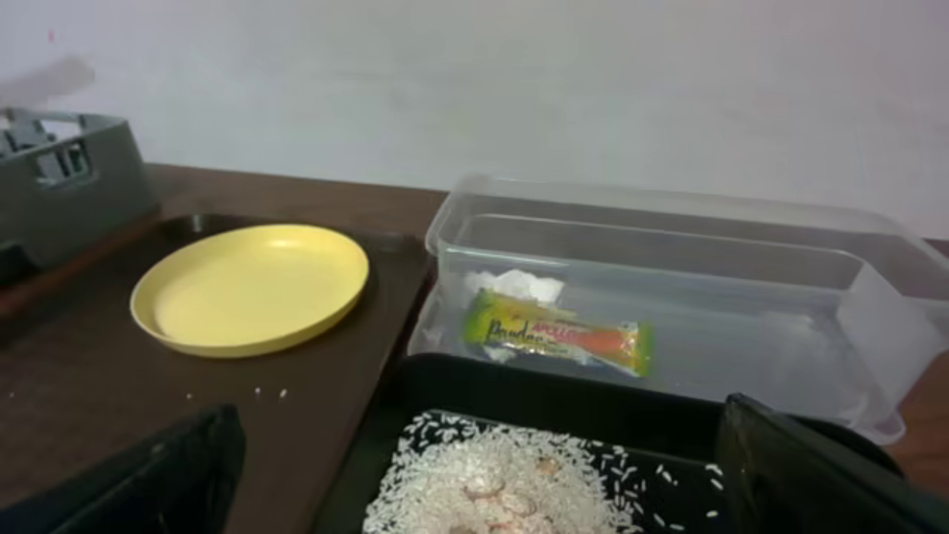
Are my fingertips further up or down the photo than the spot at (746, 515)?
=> up
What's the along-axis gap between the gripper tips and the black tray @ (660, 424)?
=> ~5.6 inches
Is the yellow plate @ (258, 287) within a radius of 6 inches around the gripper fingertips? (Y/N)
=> N
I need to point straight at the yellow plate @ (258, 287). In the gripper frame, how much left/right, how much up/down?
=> 7.4 inches left, then 4.8 inches down
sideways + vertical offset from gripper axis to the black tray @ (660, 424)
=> 4.3 inches right, then 5.0 inches down
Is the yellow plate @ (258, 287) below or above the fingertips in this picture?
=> above
